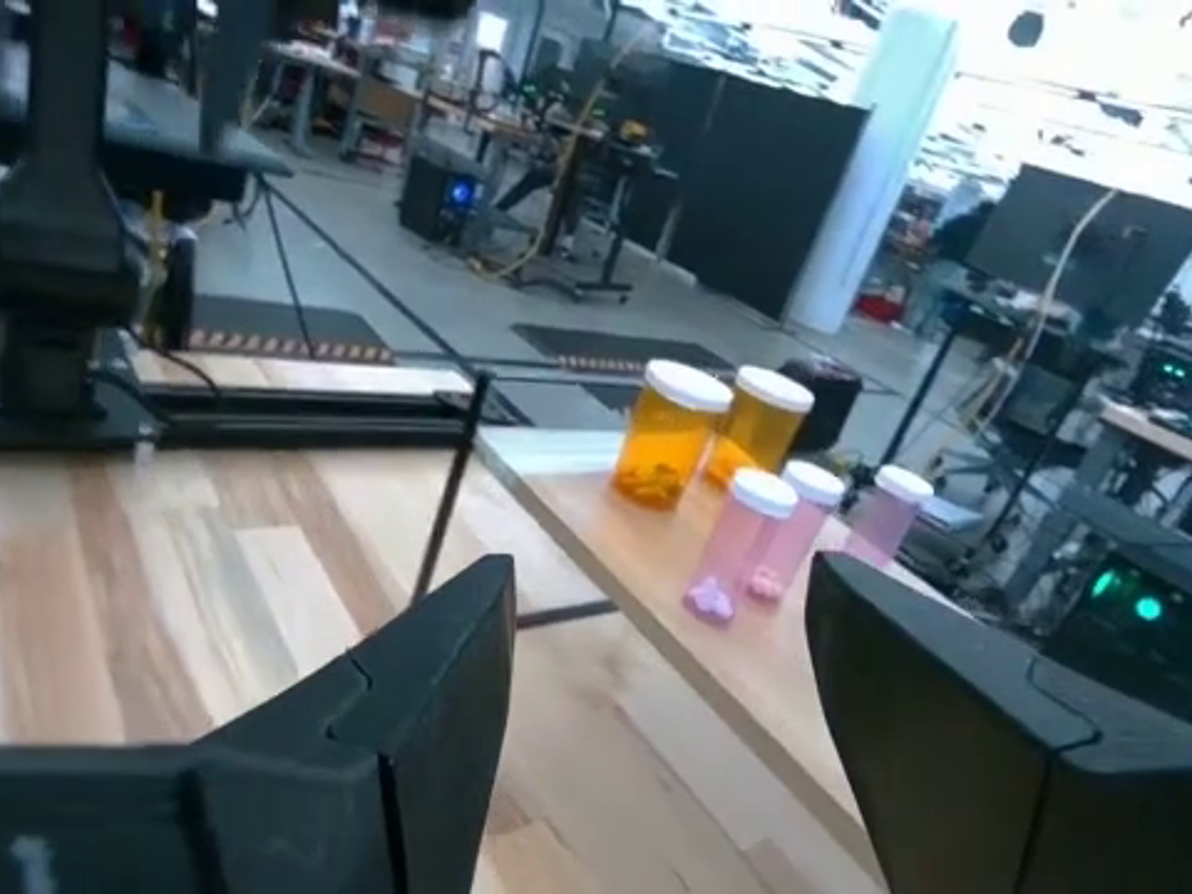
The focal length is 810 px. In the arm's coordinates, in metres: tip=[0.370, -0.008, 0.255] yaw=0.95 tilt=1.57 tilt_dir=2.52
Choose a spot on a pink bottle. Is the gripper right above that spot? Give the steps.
Pink bottle: at (761, 500)
Spot straight below the gripper: below the image
Error right in the image ≈ 0.073 m
Error up in the image ≈ 0.191 m
Image right, in the arm's axes = (cos(yaw), sin(yaw)) = (cos(0.95), sin(0.95)) = (0.582, 0.813)
Image up, in the arm's axes = (-sin(yaw), cos(yaw)) = (-0.813, 0.582)
Move = error right × image right + error up × image up = 0.073 × (0.582, 0.813) + 0.191 × (-0.813, 0.582) = (-0.113, 0.171) m
New position = tip + move = (0.370, -0.008) + (-0.113, 0.171) = (0.257, 0.163) m
Length of the move = √((-0.113)² + 0.171²) = 0.205 m
Lined up (within 0.02 m)? 0.205 ≥ 0.02, so no
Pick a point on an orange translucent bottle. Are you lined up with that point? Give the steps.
Orange translucent bottle: at (684, 401)
Spot straight below the gripper: below the image
Error right in the image ≈ 0.049 m
Error up in the image ≈ 0.277 m
Image right, in the arm's axes = (cos(yaw), sin(yaw)) = (cos(0.95), sin(0.95)) = (0.582, 0.813)
Image up, in the arm's axes = (-sin(yaw), cos(yaw)) = (-0.813, 0.582)
Move = error right × image right + error up × image up = 0.049 × (0.582, 0.813) + 0.277 × (-0.813, 0.582) = (-0.197, 0.201) m
New position = tip + move = (0.370, -0.008) + (-0.197, 0.201) = (0.173, 0.193) m
Length of the move = √((-0.197)² + 0.201²) = 0.281 m
Lined up (within 0.02 m)? 0.281 ≥ 0.02, so no
